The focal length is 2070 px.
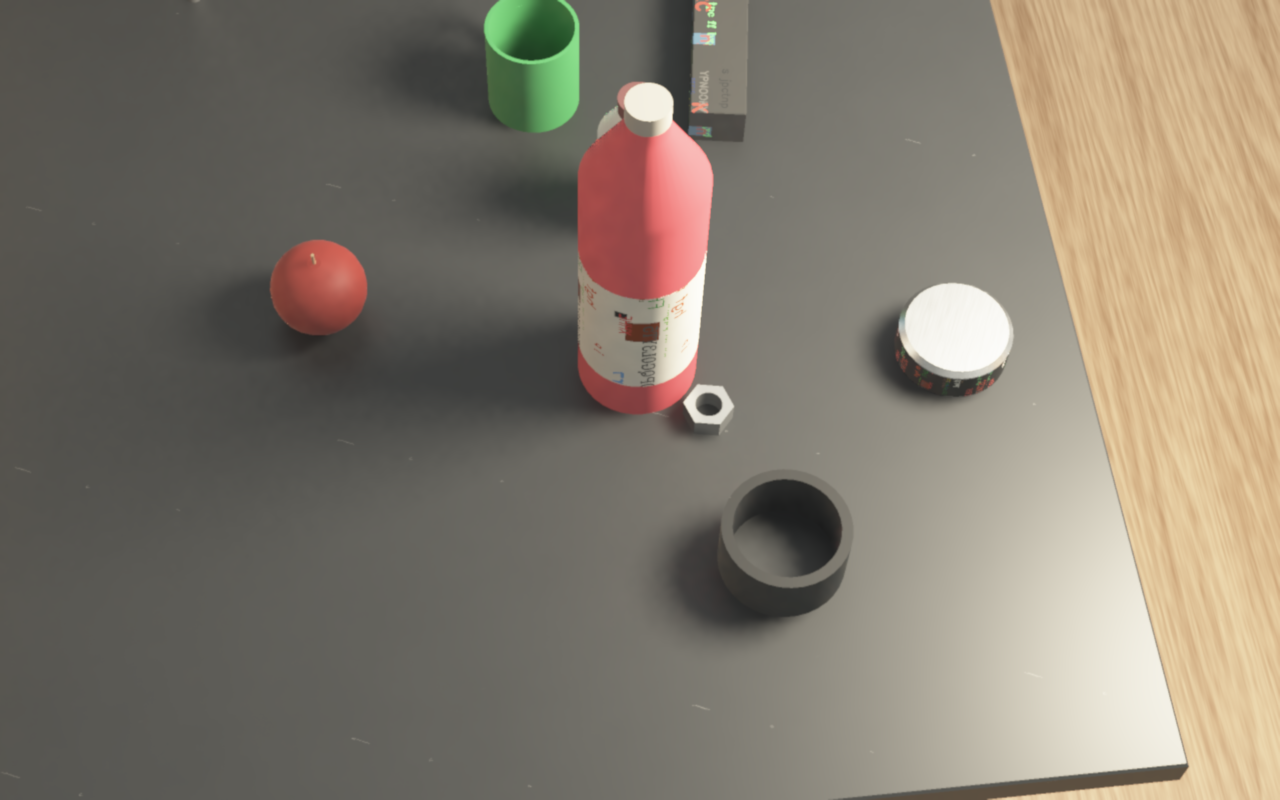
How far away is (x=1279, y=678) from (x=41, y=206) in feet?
4.668

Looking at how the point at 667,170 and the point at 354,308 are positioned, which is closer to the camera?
the point at 667,170

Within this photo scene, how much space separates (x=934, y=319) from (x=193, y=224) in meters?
0.574

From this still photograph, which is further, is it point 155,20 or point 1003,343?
point 155,20

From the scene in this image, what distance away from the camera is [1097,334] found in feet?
8.191

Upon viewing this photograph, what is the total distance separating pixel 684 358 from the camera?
148.6 cm

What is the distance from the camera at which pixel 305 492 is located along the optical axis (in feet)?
4.873

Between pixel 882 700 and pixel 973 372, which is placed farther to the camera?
pixel 973 372

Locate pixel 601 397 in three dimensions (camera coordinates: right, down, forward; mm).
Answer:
(-28, -2, 1521)

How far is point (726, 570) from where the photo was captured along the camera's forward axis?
56.67 inches

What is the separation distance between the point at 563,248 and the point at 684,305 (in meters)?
0.207

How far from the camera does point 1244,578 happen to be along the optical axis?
2336mm

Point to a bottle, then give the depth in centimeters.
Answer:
(641, 256), 134.7 centimeters

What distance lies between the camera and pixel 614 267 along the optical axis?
4.482 feet

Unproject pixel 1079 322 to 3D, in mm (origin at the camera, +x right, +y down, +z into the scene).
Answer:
(533, -94, 2505)

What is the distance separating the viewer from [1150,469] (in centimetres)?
240.4

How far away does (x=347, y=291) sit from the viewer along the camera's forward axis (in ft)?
4.955

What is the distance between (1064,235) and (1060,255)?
31 millimetres
